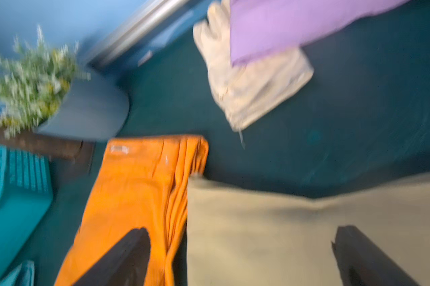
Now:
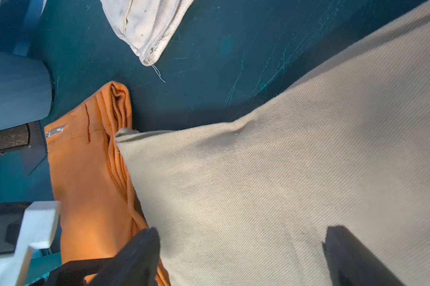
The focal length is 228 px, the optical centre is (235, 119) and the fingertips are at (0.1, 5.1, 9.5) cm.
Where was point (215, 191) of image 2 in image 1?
[288, 262]
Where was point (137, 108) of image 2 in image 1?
[210, 160]
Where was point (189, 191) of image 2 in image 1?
[256, 255]
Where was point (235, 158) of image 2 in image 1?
[315, 234]
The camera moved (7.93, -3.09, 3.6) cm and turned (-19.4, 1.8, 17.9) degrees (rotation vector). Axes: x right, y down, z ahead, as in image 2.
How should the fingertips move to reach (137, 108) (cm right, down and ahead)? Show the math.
Match in image 1: (210, 160)
Lens distortion: small
Without the rotation = (210, 160) rotated by (19.4, -1.8, -17.9) degrees = (205, 90)
Shift in x = 205 − 137 = 68 px
Pixels from centre = 205 − 235 = -30 px
Depth = (focal length × move right − pixels from centre × move ahead) / shift = (228 × 7.93 − (-30) × 3.6) / 68 = (1808.04 − (-108)) / 68 = 1916.04 / 68 = 28.2 cm
Right of the camera ≈ -12.2 cm
Down from the camera ≈ -1.2 cm
Offset = (right, down, depth) − fingertips = (-12.2, -1.2, 28.2) − (0.1, 5.1, 9.5) = (-12.3, -6.3, 18.7) cm
Would the fingertips close on that exact spot? no
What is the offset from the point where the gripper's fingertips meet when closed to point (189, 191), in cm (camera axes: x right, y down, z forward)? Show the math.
Match in image 1: (256, 255)
Lens distortion: small
Without the rotation = (256, 255) rotated by (19.4, -1.8, -17.9) degrees = (271, 156)
Shift in x = 271 − 189 = 82 px
Pixels from centre = 271 − 235 = 36 px
Depth = (focal length × move right − pixels from centre × move ahead) / shift = (228 × 7.93 − 36 × 3.6) / 82 = (1808.04 − 129.6) / 82 = 1678.44 / 82 = 20.5 cm
Right of the camera ≈ -4.1 cm
Down from the camera ≈ 6.1 cm
Offset = (right, down, depth) − fingertips = (-4.1, 6.1, 20.5) − (0.1, 5.1, 9.5) = (-4.2, 1.0, 11.0) cm
Would the fingertips close on that exact spot? no
